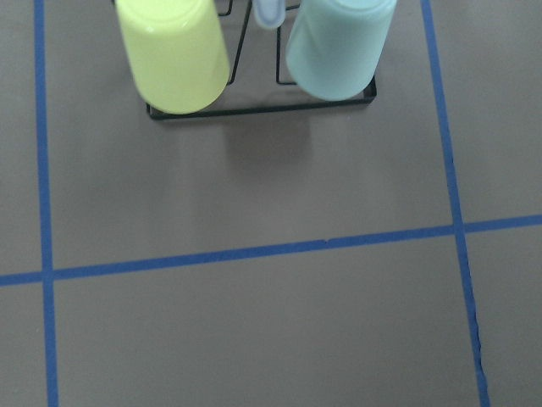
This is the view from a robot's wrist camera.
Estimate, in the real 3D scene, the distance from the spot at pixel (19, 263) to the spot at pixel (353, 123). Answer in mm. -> Somewhere around 358 millimetres.
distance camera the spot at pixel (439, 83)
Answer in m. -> About 0.413 metres from the camera.
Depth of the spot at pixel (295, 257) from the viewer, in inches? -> 15.3 inches.
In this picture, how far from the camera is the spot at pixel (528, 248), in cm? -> About 39.9 centimetres.
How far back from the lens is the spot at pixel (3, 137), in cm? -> It's roughly 38.9 centimetres from the lens.
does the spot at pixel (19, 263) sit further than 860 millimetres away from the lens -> no
